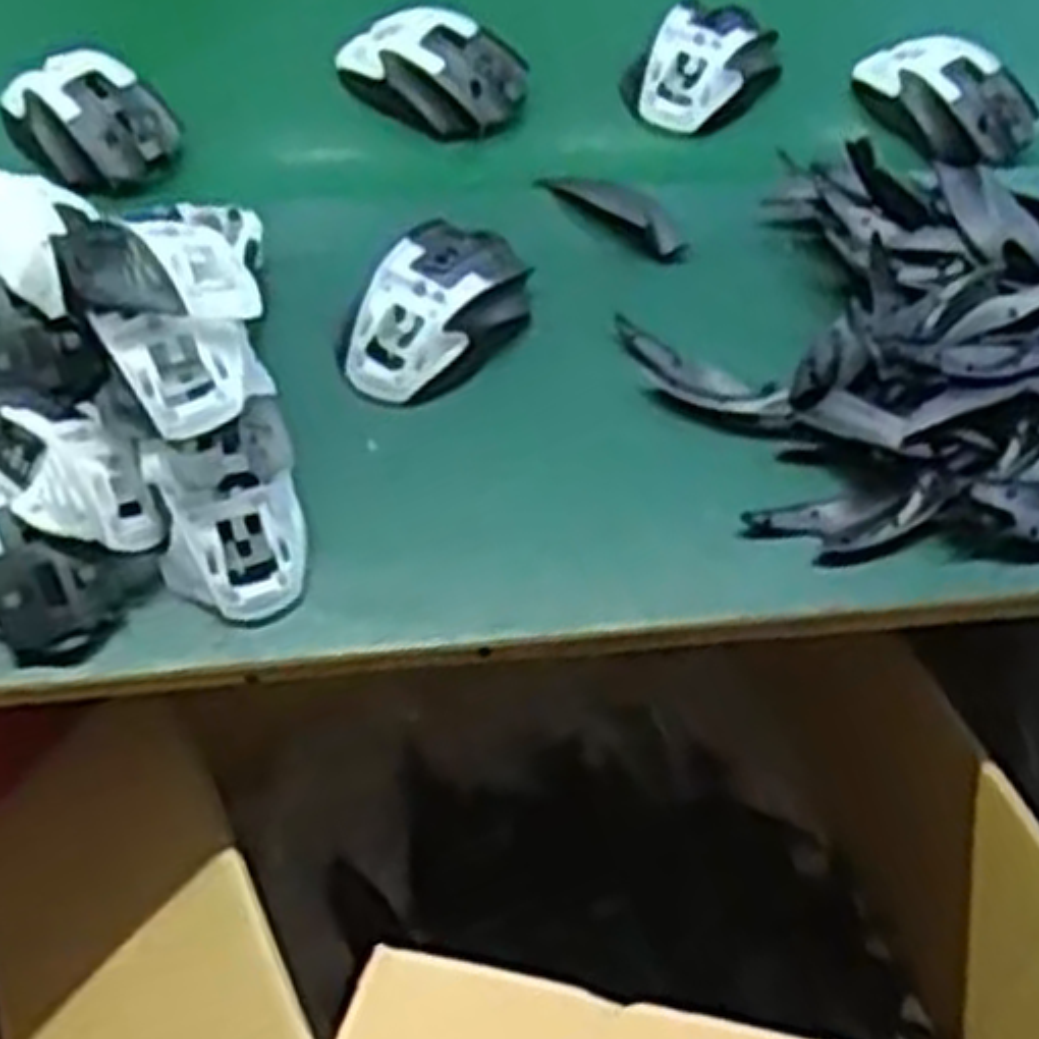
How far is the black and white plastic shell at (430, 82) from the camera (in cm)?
94.0
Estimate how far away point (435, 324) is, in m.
0.789
